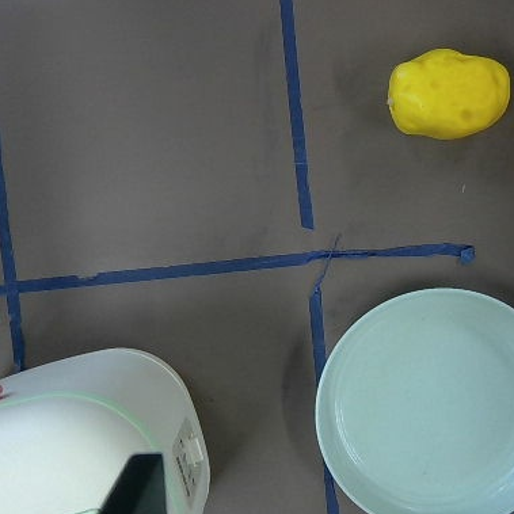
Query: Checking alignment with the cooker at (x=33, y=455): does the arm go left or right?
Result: left
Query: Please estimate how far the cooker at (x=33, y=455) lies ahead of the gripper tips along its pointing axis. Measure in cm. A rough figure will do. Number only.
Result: 17
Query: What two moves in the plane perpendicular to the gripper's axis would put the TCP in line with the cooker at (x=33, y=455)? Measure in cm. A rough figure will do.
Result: 16 to the left, then 8 down
